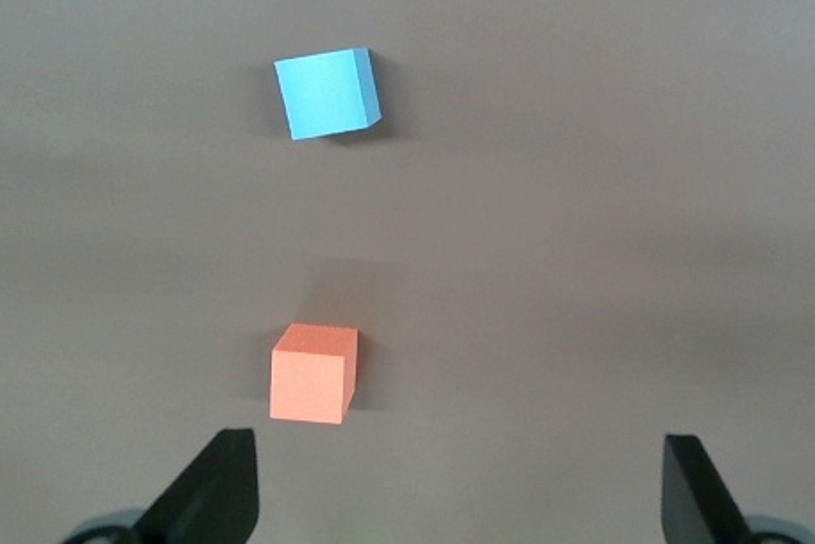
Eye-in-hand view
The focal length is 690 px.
(1) Next target the blue block at <331, 86>: what gripper-frame move gets the fingertips there? Reply in plain English.
Solution: It needs 4.8in left, 4.0in up and 14.5in forward.
(2) How far left or right should I steer the arm to line up with the orange block at <315, 357>? Reply in plain English.
Solution: About 5.9in left, I think.
(3) How far ahead along the tool axis is the orange block at <315, 357> from the TCP? Reply in plain English.
Solution: The orange block at <315, 357> is 15.8in ahead.
